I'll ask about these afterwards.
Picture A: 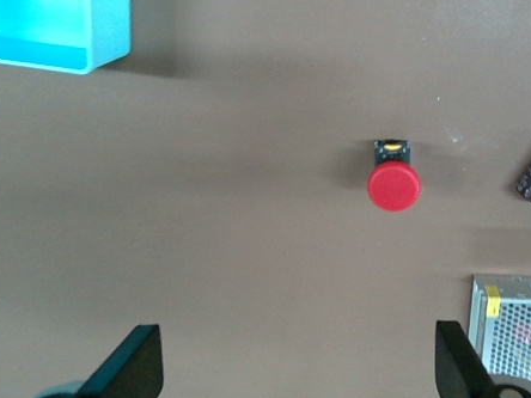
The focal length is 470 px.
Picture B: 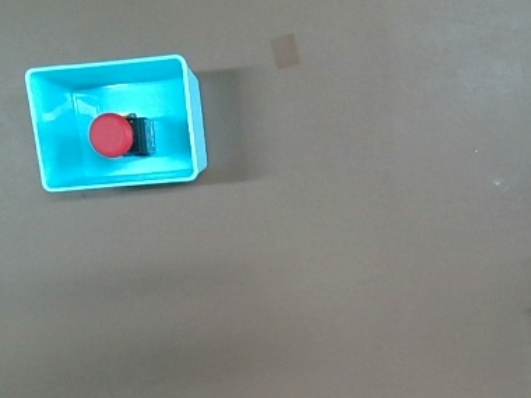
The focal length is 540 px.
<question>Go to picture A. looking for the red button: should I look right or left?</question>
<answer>right</answer>
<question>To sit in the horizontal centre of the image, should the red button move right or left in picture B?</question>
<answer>right</answer>
